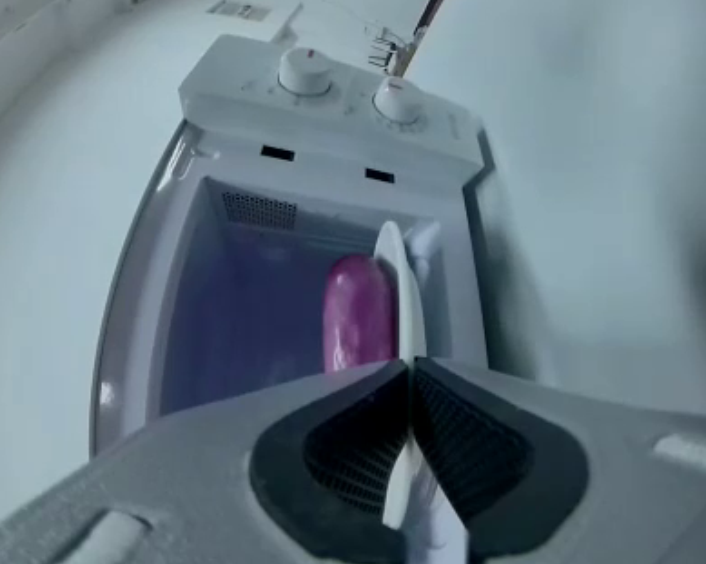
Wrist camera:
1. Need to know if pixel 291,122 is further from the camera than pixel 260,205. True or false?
false
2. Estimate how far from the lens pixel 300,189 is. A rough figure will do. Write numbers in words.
nineteen centimetres
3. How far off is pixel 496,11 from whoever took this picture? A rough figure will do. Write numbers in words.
eighteen centimetres
